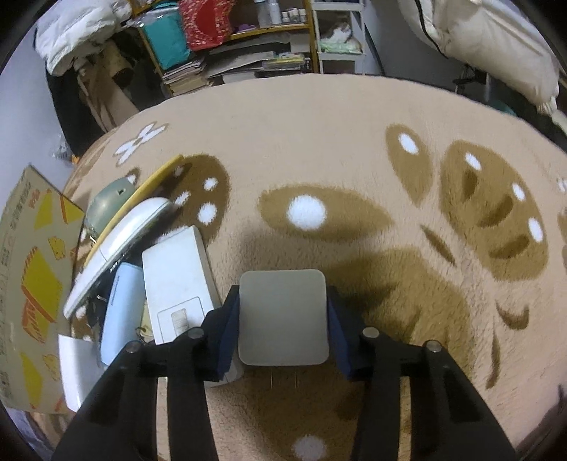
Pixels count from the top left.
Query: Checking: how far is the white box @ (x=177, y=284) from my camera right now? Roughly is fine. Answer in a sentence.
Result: The white box @ (x=177, y=284) sits about 126 mm away.
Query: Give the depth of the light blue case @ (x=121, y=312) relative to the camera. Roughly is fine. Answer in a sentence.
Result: The camera is 118 mm from the light blue case @ (x=121, y=312).
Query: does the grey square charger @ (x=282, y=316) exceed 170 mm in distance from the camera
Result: No
